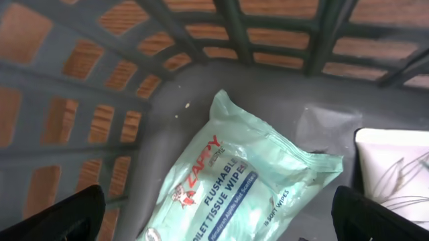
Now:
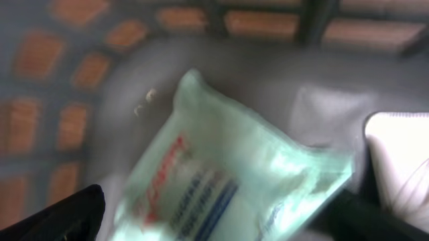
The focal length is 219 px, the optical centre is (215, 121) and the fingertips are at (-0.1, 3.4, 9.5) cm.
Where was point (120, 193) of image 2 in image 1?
[165, 177]
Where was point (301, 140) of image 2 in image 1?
[303, 147]
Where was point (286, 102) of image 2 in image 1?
[293, 117]
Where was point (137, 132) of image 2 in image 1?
[176, 133]
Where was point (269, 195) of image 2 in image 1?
[279, 186]
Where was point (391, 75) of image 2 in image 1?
[374, 100]
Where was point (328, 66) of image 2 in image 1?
[326, 91]
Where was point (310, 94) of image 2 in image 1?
[312, 111]
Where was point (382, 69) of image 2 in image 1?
[367, 95]
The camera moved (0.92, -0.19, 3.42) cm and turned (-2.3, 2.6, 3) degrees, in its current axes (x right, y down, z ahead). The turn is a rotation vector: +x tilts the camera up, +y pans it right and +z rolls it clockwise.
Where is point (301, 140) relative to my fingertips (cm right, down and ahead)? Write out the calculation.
Same point in image 1: (303, 147)
Lens distortion: small
With the camera's turn undone = (303, 147) rotated by (2.3, -2.6, -3) degrees = (292, 133)
Disparity in x = 292 - 301 = -9 px, too small to triangulate
Depth by eye ≈ 10.2 cm
Right of the camera = (x - centre x) × depth / focal length = (301 - 215) × 10.2 / 219 = 4.0 cm
Down from the camera = (y - centre y) × depth / focal length = (140 - 121) × 10.2 / 219 = 0.9 cm
From the fingertips = (right, down, depth) - fingertips = (4.0, 0.9, 10.2) - (-0.1, 3.4, 9.5) = (4.1, -2.5, 0.7) cm
Between the fingers? no
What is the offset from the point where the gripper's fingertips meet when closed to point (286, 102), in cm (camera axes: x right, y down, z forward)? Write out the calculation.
Same point in image 1: (293, 117)
Lens distortion: small
With the camera's turn undone = (293, 117) rotated by (2.3, -2.6, -3) degrees = (282, 105)
Disparity in x = 282 - 286 = -4 px, too small to triangulate
Depth by eye ≈ 10.3 cm
Right of the camera = (x - centre x) × depth / focal length = (286 - 215) × 10.3 / 219 = 3.3 cm
Down from the camera = (y - centre y) × depth / focal length = (102 - 121) × 10.3 / 219 = -0.9 cm
From the fingertips = (right, down, depth) - fingertips = (3.3, -0.9, 10.3) - (-0.1, 3.4, 9.5) = (3.4, -4.3, 0.8) cm
Between the fingers? no
